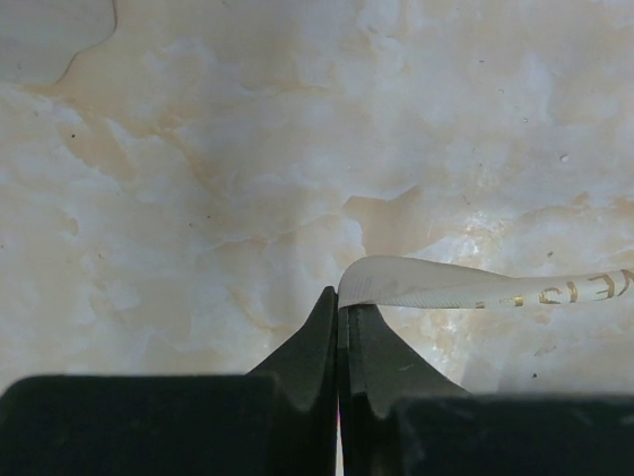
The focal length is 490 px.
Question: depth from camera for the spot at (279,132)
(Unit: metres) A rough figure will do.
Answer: 0.18

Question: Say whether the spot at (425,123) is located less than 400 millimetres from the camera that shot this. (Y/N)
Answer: Y

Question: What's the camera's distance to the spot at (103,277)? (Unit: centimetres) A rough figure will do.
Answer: 19

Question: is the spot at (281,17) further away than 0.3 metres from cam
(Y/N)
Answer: N

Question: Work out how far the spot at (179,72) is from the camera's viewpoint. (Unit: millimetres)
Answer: 174

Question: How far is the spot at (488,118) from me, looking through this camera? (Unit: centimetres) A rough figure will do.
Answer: 18

